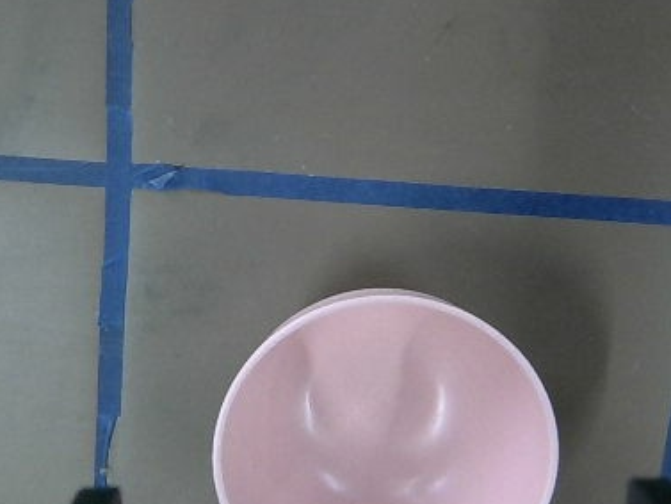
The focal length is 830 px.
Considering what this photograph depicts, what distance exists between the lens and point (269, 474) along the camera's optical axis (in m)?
0.324

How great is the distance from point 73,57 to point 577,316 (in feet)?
0.729

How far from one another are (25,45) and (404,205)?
6.19 inches

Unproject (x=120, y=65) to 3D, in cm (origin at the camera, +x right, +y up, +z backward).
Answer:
(-8.2, 7.1, -30.8)

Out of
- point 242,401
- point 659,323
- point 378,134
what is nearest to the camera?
point 242,401

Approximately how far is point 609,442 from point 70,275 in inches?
9.13

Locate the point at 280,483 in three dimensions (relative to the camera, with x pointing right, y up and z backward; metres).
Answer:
(-0.022, -0.090, -0.328)

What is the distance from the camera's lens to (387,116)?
31.5cm

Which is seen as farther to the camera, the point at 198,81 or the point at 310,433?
the point at 310,433

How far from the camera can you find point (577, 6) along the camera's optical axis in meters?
0.307

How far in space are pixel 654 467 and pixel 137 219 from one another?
0.237 metres

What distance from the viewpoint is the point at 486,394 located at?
320 millimetres

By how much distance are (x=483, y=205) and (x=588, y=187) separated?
41mm

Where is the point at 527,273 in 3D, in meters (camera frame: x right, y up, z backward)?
(0.076, -0.008, -0.333)

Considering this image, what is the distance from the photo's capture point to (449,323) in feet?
1.035

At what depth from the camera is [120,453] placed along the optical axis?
0.347 meters

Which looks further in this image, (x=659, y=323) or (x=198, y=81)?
(x=659, y=323)

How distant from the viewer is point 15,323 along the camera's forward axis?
33.1 centimetres

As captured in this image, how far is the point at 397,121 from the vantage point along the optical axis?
0.316 metres

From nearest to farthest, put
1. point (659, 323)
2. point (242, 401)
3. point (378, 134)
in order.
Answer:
point (242, 401), point (378, 134), point (659, 323)

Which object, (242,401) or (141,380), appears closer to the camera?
(242,401)

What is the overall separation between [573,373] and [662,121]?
10.6 centimetres

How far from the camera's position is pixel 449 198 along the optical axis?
32.4 cm
